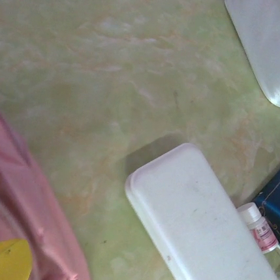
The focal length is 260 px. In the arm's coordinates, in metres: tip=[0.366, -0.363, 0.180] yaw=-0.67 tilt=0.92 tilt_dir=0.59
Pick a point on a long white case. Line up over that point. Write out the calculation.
Long white case: at (207, 228)
Where the gripper would land: (94, 242)
Offset right in the image ≈ 0.101 m
Offset up in the image ≈ 0.015 m
Image right, in the arm's axes = (cos(yaw), sin(yaw)) = (cos(-0.67), sin(-0.67)) = (0.784, -0.621)
Image up, in the arm's axes = (-sin(yaw), cos(yaw)) = (0.621, 0.784)
Move = offset right × image right + offset up × image up = 0.101 × (0.784, -0.621) + 0.015 × (0.621, 0.784) = (0.088, -0.051) m
Target = tip + move = (0.366, -0.363) + (0.088, -0.051) = (0.454, -0.414) m
Distance to move = √(0.088² + (-0.051)²) = 0.102 m
Lined up already (within 0.02 m)? 0.102 ≥ 0.02, so no
